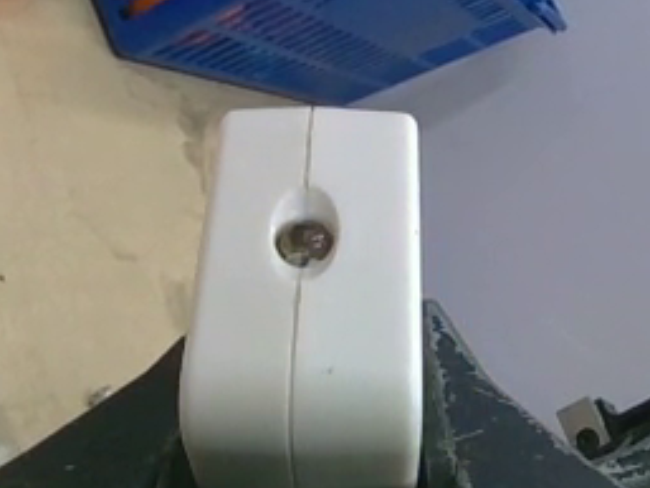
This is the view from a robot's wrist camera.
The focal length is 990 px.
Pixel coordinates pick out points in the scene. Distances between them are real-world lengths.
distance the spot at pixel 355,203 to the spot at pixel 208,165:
523mm.
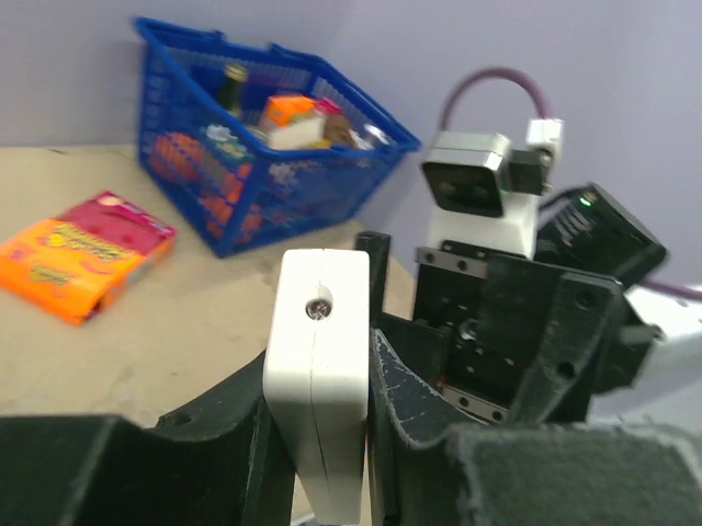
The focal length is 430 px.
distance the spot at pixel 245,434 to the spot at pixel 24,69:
642mm.
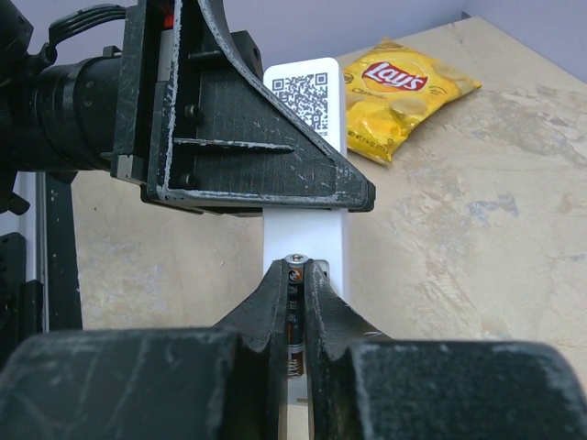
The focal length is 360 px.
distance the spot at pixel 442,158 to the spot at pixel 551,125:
160mm.
